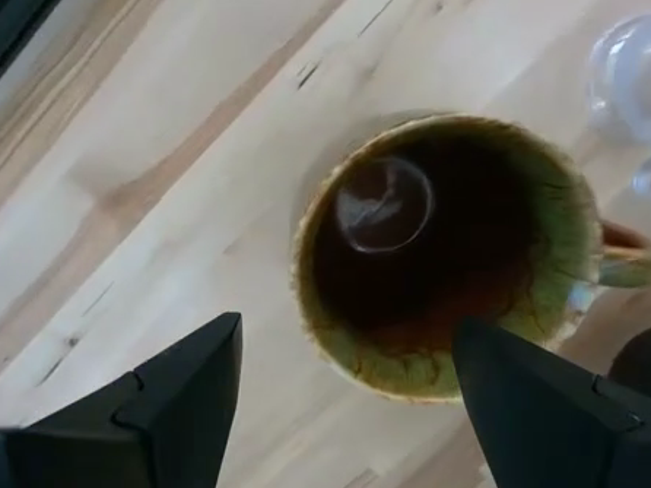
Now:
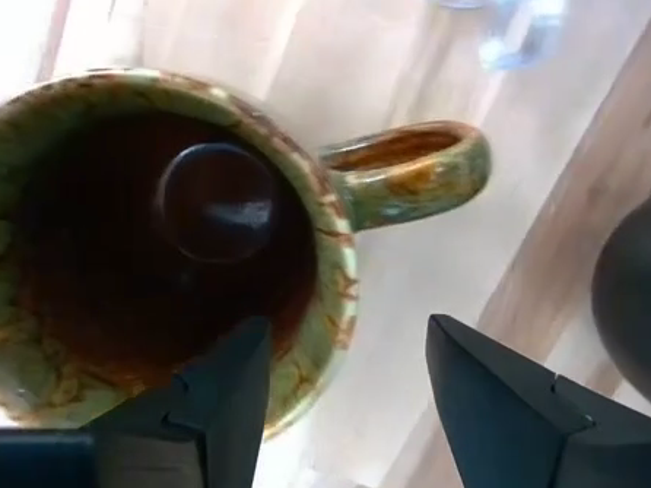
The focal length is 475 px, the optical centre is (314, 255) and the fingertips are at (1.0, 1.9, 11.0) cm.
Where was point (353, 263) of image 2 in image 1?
[587, 302]
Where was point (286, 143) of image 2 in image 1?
[594, 214]
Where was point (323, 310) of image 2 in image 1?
[529, 323]
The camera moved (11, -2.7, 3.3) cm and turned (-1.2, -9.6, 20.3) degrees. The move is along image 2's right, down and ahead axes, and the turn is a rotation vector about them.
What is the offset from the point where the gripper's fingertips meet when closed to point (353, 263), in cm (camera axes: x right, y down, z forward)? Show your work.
In image 1: (587, 302)
Lens distortion: small
Corrected for the turn = (587, 302) rotated by (1.2, 9.6, -20.3) degrees = (701, 173)
Disparity in x = 701 - 353 = 348 px
Pixels from centre = 701 - 314 = 387 px
Depth = (focal length * move right - pixels from centre * move ahead) / disparity = (475 * 11 - 387 * 3.3) / 348 = (5225 - 1277.1) / 348 = 3947.9 / 348 = 11.3 cm
Right of the camera = (x - centre x) * depth / focal length = (353 - 314) * 11.3 / 475 = 0.9 cm
Down from the camera = (y - centre y) * depth / focal length = (263 - 255) * 11.3 / 475 = 0.2 cm
Offset = (right, down, depth) - fingertips = (0.9, 0.2, 11.3) - (1.0, 1.9, 11.0) = (-0.1, -1.7, 0.3) cm
Is that point where the fingertips would close? maybe
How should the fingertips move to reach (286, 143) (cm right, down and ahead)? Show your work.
In image 1: (594, 214)
Lens distortion: small
Corrected for the turn = (594, 214) rotated by (1.2, 9.6, -20.3) degrees = (675, 77)
Disparity in x = 675 - 286 = 389 px
Pixels from centre = 675 - 314 = 361 px
Depth = (focal length * move right - pixels from centre * move ahead) / disparity = (475 * 11 - 361 * 3.3) / 389 = (5225 - 1191.3) / 389 = 4033.7 / 389 = 10.4 cm
Right of the camera = (x - centre x) * depth / focal length = (286 - 314) * 10.4 / 475 = -0.6 cm
Down from the camera = (y - centre y) * depth / focal length = (143 - 255) * 10.4 / 475 = -2.5 cm
Offset = (right, down, depth) - fingertips = (-0.6, -2.5, 10.4) - (1.0, 1.9, 11.0) = (-1.6, -4.4, -0.6) cm
Is that point where the fingertips would close? no
